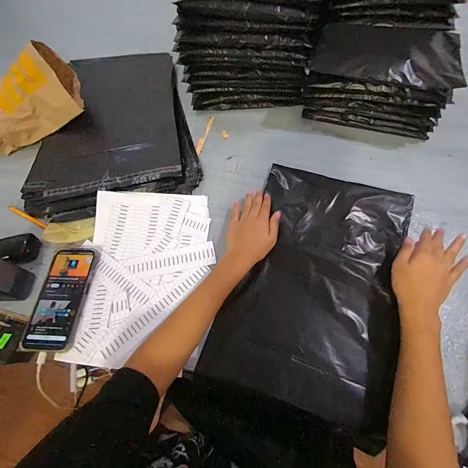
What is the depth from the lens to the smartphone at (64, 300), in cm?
43.9
